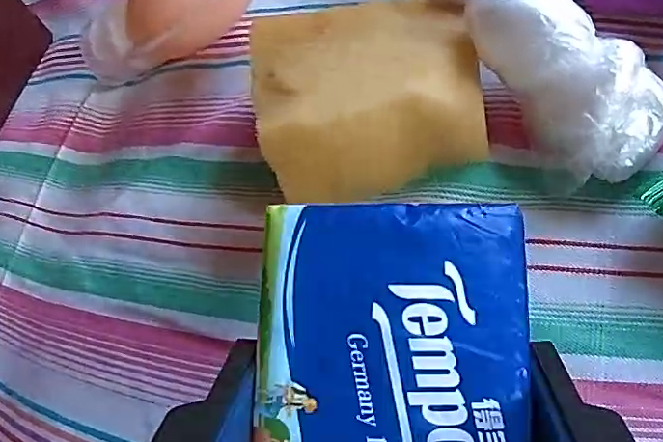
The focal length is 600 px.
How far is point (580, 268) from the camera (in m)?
0.155
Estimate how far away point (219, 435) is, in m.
0.086
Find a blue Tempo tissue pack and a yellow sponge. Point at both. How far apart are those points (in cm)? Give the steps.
Blue Tempo tissue pack: pixel (393, 340), depth: about 10.5 cm
Yellow sponge: pixel (366, 96), depth: about 16.1 cm
Difference in the image plane: about 5.4 cm
Depth difference = 16.1 - 10.5 = 5.6 cm
Total distance = sqrt(difference in the image plane^2 + depth difference^2) = sqrt(5.4^2 + 5.6^2) = 7.8 cm
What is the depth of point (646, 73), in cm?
15.4
